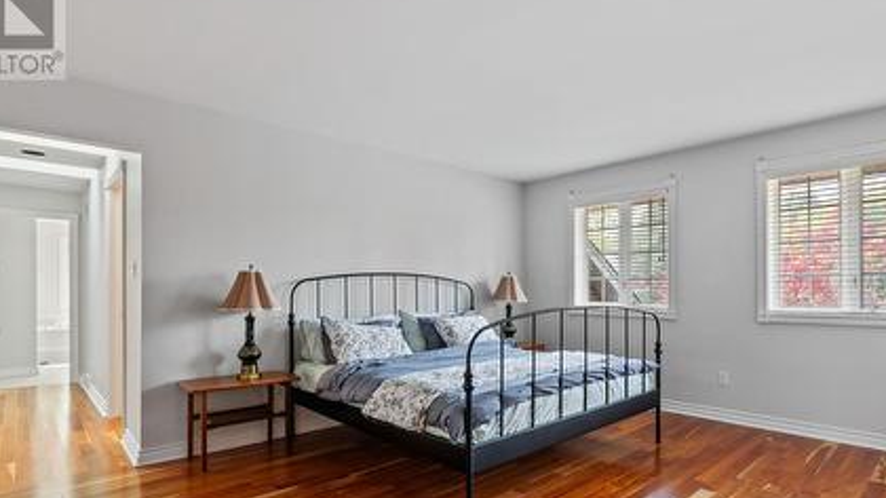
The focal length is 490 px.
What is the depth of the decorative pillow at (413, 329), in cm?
434.0
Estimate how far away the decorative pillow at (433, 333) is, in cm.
438.3
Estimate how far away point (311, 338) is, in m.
3.817
